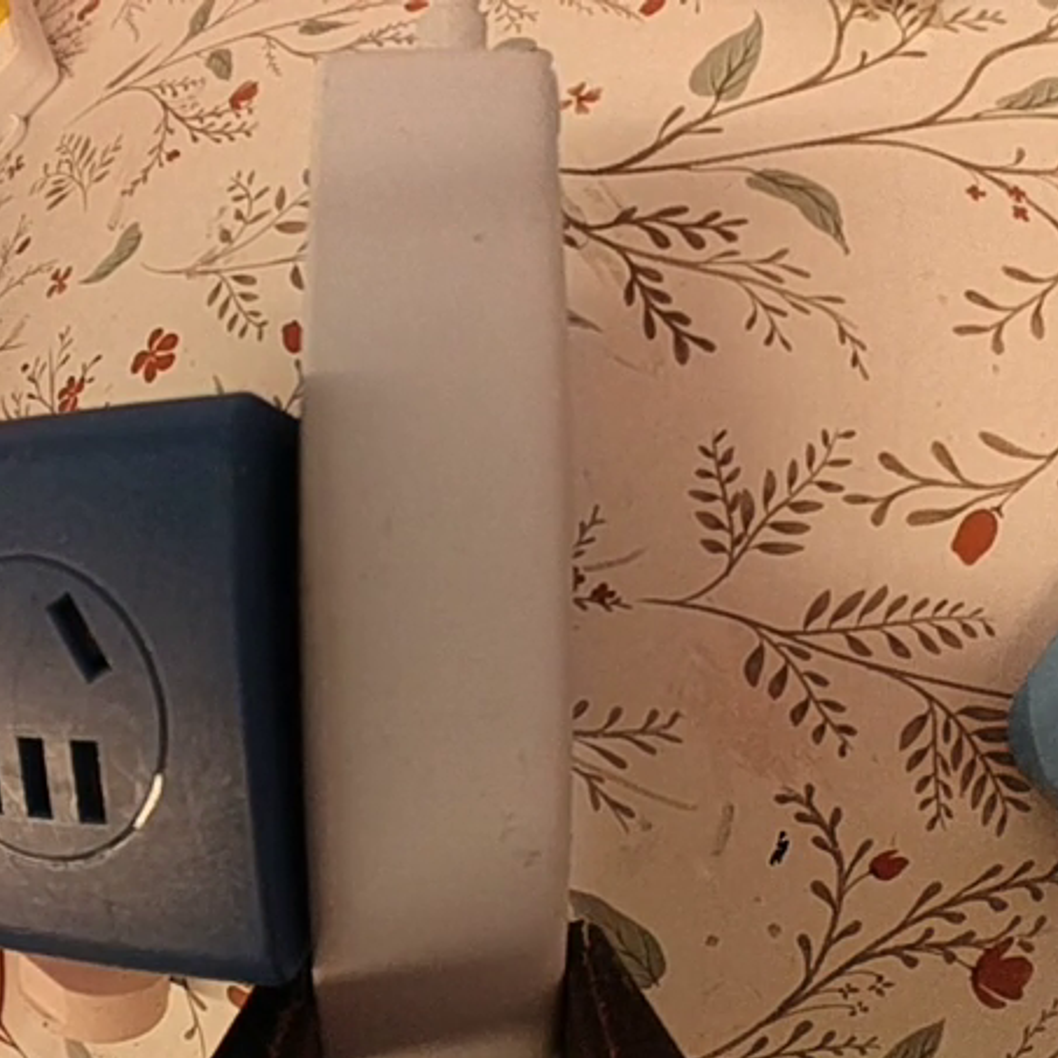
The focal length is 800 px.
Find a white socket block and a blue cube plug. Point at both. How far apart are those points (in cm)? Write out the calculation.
White socket block: pixel (433, 442), depth ≈ 7.4 cm
Blue cube plug: pixel (52, 606), depth ≈ 6.8 cm
Offset across the image ≈ 3.8 cm
Depth offset = 7.4 - 6.8 = 0.6 cm
Distance = √(offset across the image² + depth offset²) = √(3.8² + 0.6²) = 3.8 cm
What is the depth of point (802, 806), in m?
0.125
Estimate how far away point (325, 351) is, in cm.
7.5
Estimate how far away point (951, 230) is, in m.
0.130
